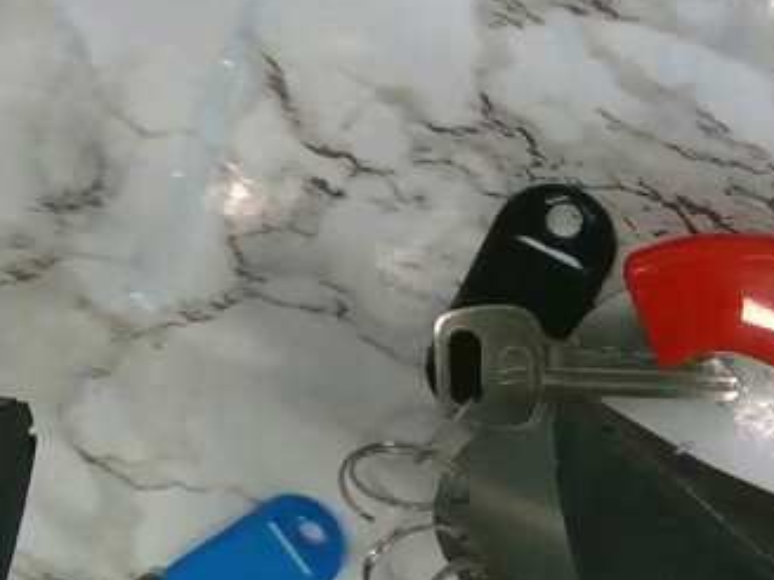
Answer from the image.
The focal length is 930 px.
1. In a photo editor, should I drag the silver key located at (499,371) right or left to bring it horizontally closer to the blue-headed key located at (274,555)?
left
2. Looking from the camera, should the label 'the silver key located at (499,371) is on the right of the blue-headed key located at (274,555)' be rejected?
no
